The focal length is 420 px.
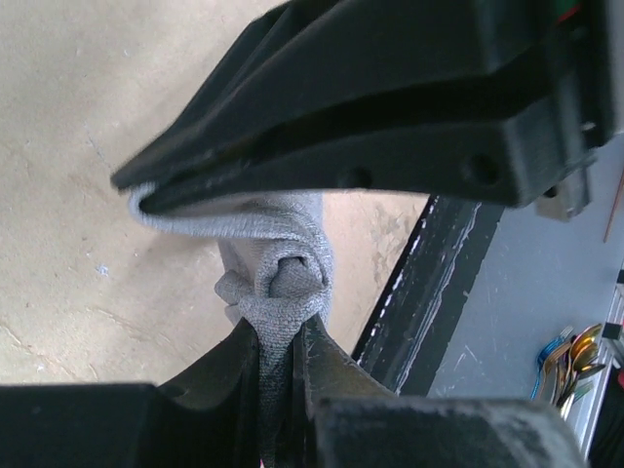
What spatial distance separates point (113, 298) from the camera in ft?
0.868

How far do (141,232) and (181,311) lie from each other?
0.202 feet

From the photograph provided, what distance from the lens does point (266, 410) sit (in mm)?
102

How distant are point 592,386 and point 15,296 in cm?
79.9

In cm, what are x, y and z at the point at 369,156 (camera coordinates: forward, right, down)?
(10.3, 1.4, -1.9)

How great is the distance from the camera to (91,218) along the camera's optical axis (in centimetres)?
25.6

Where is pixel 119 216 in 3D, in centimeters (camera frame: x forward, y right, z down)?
(26.6, -12.3, -1.1)

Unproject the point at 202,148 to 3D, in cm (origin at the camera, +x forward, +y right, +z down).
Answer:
(11.4, -3.0, -2.3)

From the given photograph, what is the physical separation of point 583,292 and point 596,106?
729 millimetres

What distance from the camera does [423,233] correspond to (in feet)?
1.462

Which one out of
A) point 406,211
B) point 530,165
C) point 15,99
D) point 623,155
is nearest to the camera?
point 530,165

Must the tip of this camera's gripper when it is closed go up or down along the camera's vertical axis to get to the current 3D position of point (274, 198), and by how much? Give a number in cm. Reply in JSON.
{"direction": "up", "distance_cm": 3.8}

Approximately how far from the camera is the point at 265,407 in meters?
0.102

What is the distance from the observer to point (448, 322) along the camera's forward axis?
46.8 centimetres

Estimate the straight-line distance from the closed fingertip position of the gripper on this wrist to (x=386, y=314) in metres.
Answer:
0.284

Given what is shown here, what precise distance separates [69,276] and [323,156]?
8.29 inches

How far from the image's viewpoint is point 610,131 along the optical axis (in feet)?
0.293

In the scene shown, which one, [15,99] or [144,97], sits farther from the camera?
[144,97]

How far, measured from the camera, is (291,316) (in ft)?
0.355

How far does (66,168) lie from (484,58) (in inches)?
9.80

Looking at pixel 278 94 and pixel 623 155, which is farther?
pixel 623 155

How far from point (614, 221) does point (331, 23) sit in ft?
2.873

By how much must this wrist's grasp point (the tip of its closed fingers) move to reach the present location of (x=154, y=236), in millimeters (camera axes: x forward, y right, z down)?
(131, -96, -25)

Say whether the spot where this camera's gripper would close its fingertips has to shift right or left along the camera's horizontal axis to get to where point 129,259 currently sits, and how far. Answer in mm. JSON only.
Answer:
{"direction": "left", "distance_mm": 109}

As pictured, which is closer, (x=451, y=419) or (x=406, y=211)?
(x=451, y=419)

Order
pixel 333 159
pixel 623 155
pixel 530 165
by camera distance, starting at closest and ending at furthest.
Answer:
pixel 530 165, pixel 333 159, pixel 623 155

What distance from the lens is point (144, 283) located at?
0.904 feet
